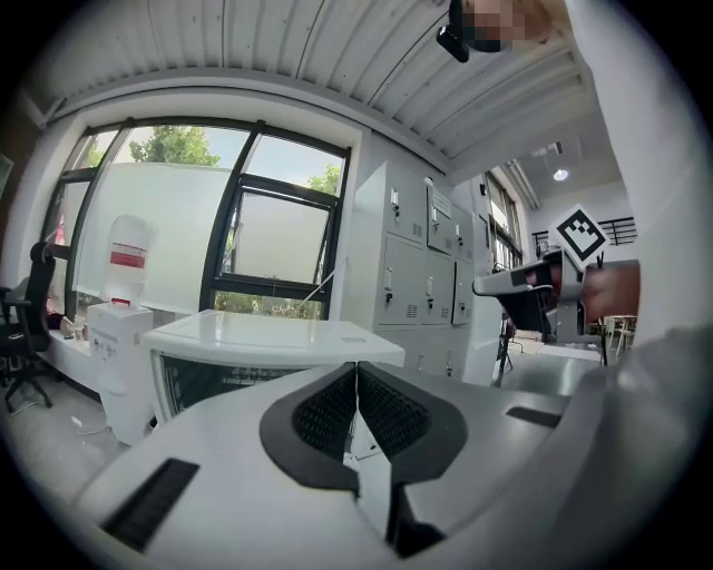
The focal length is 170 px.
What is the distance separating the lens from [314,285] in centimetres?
138.2

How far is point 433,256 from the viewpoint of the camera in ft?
3.104

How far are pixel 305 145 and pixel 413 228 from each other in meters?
1.506

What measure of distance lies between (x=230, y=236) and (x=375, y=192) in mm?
1215

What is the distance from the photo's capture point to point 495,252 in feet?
9.603

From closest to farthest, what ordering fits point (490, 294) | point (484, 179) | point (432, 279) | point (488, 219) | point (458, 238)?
point (490, 294) < point (432, 279) < point (458, 238) < point (488, 219) < point (484, 179)

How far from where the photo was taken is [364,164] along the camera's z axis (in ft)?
4.278

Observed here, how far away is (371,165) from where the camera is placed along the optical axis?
4.461 feet

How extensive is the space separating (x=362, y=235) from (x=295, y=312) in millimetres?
859

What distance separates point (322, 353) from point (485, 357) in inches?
60.02

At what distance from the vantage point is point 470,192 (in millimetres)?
2148

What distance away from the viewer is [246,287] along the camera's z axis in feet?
3.728

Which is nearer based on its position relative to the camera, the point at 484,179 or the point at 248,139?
the point at 248,139

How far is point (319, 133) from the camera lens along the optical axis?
1.361m

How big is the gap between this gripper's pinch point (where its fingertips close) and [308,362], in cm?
15.6

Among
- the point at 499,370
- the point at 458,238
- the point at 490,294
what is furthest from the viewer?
the point at 499,370

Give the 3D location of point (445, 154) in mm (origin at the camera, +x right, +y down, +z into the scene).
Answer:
(1183, -1688, 1751)

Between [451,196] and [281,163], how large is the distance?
6.655 ft

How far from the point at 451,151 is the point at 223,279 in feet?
9.362

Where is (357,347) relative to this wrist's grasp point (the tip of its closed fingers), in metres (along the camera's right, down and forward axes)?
(-0.005, 0.064, 0.176)

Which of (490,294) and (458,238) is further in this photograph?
(458,238)

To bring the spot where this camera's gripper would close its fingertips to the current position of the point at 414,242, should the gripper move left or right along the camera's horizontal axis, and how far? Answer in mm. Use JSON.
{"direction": "right", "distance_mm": 319}

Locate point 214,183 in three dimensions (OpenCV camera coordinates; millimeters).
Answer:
(-1218, -856, 1077)

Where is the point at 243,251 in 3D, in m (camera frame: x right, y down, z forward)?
(-0.951, -0.262, 1.269)

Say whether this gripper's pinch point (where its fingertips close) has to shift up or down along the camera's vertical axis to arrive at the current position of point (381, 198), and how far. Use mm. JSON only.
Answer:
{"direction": "up", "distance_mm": 491}

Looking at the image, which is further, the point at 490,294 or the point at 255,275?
the point at 255,275

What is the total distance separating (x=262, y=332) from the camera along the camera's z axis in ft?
0.936
